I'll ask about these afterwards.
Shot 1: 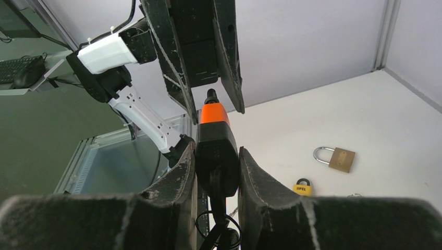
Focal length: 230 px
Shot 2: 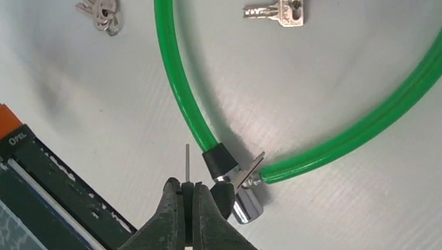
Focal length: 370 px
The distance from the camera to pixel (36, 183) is 40.0 centimetres.
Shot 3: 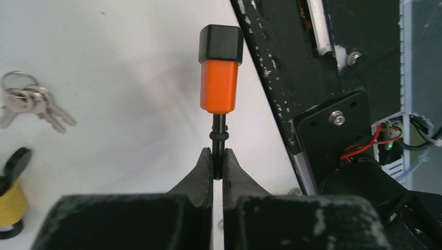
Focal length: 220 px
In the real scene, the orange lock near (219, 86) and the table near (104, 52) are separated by 10.3 centimetres, point to point.
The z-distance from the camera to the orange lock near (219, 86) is 11.1 centimetres.
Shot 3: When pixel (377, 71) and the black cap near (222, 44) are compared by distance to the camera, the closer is the black cap near (222, 44).
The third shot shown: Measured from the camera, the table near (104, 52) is 16.1 centimetres away.
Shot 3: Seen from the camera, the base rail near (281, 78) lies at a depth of 19.1 centimetres.
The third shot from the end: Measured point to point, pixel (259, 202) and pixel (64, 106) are 199.4 centimetres apart.
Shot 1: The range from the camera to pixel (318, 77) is 89.8 centimetres.
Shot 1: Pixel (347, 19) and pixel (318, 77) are 22.3 centimetres apart.
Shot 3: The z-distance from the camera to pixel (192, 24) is 16.2 centimetres.
